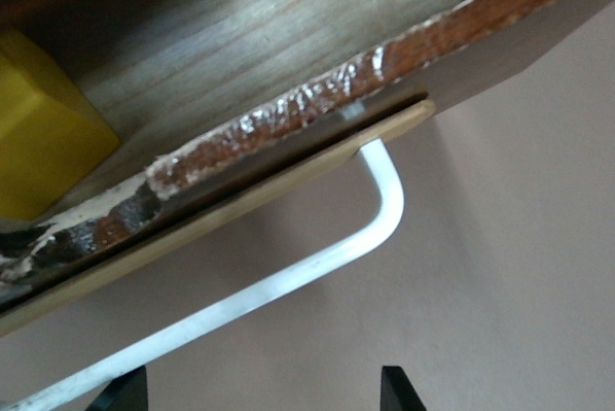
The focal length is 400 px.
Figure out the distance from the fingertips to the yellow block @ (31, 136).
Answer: 13.2 cm
